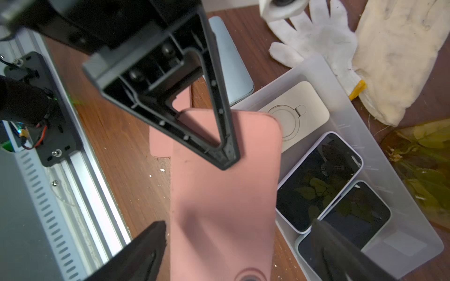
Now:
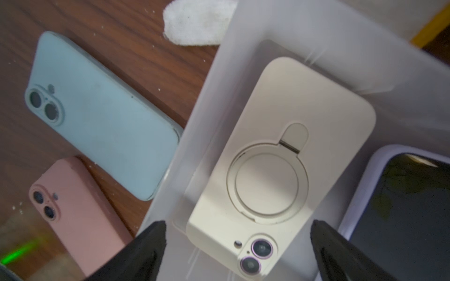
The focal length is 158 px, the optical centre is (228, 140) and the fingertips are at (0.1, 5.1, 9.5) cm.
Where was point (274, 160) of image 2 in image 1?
[289, 114]
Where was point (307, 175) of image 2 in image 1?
[299, 125]
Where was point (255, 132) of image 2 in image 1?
[286, 101]
